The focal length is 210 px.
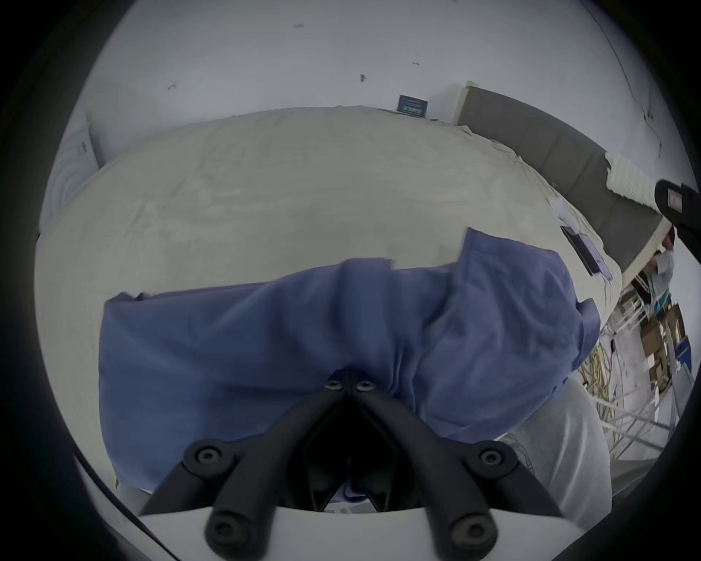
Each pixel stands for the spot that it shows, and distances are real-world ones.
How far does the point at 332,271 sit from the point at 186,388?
0.133m

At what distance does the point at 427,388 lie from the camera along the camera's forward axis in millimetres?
118

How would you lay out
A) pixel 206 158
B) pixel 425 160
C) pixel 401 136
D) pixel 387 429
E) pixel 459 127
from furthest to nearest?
1. pixel 459 127
2. pixel 401 136
3. pixel 425 160
4. pixel 206 158
5. pixel 387 429

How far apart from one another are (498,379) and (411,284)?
107 mm

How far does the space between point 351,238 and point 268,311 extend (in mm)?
101

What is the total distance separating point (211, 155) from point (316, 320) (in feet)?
1.263

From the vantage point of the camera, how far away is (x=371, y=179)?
0.863ft

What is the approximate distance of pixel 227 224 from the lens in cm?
18.2

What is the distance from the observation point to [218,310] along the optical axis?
0.124 m

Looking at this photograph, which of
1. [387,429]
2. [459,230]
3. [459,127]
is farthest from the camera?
[459,127]

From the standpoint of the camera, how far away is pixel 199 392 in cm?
9.7

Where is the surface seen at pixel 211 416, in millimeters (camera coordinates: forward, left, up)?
(92, 87, -85)

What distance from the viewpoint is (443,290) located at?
156mm

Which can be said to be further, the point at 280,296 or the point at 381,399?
the point at 280,296

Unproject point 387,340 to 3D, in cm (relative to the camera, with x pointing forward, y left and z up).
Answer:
(12.7, -2.3, -3.8)

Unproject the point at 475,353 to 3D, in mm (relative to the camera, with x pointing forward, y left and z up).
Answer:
(132, -94, -55)

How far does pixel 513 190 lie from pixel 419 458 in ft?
1.800

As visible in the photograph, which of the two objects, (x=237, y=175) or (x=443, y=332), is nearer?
(x=443, y=332)

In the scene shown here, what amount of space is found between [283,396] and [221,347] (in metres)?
0.051

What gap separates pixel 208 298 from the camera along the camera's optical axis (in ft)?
0.418

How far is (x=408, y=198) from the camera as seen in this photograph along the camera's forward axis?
24.6cm

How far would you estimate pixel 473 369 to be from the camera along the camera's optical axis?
12.7 centimetres

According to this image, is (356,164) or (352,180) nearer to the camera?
(352,180)
